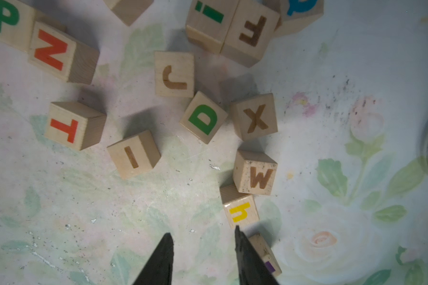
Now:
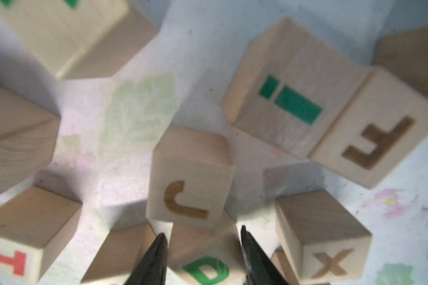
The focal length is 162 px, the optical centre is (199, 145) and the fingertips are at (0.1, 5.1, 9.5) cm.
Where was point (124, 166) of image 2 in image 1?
[134, 84]
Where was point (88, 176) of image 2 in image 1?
[112, 93]
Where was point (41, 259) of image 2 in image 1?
[85, 128]
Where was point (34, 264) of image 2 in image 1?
[81, 131]
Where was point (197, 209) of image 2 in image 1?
[180, 82]
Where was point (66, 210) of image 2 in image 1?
[98, 112]
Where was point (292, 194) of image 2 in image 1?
[239, 99]
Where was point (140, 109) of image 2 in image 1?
[144, 45]
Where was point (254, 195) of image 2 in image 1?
[216, 101]
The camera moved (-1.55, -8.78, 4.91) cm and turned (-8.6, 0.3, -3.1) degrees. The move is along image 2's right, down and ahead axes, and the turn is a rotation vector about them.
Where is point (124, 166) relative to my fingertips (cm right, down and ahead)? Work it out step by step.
In image 1: (134, 84)
Lens distortion: small, but non-square pixels can throw off triangulation
Estimated depth: about 9.0 cm
Right of the camera = (x - centre x) * depth / focal length = (124 - 199) * 9.0 / 162 = -4.2 cm
Down from the camera = (y - centre y) * depth / focal length = (166 - 145) * 9.0 / 162 = 1.2 cm
Offset = (right, down, depth) - fingertips = (-4.2, 1.2, 9.0) - (0.1, 5.1, 9.5) = (-4.3, -3.9, -0.5) cm
Between the fingers? no
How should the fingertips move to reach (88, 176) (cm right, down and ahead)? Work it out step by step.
In image 1: (112, 93)
Lens distortion: small
Corrected for the turn = (112, 93) rotated by (8.6, -0.3, 3.1) degrees = (109, 59)
Shift in y = 59 - 176 = -117 px
Pixels from centre = 59 - 145 = -86 px
Depth = (focal length * move down - pixels from centre * move ahead) / shift = (162 * (-8.78) - (-86) * 4.91) / (-117) = (-1422.36 - (-422.26)) / (-117) = -1000.1 / (-117) = 8.5 cm
Right of the camera = (x - centre x) * depth / focal length = (88 - 199) * 8.5 / 162 = -5.8 cm
Down from the camera = (y - centre y) * depth / focal length = (176 - 145) * 8.5 / 162 = 1.6 cm
Offset = (right, down, depth) - fingertips = (-5.8, 1.6, 8.5) - (0.1, 5.1, 9.5) = (-5.9, -3.5, -1.0) cm
Between the fingers? no
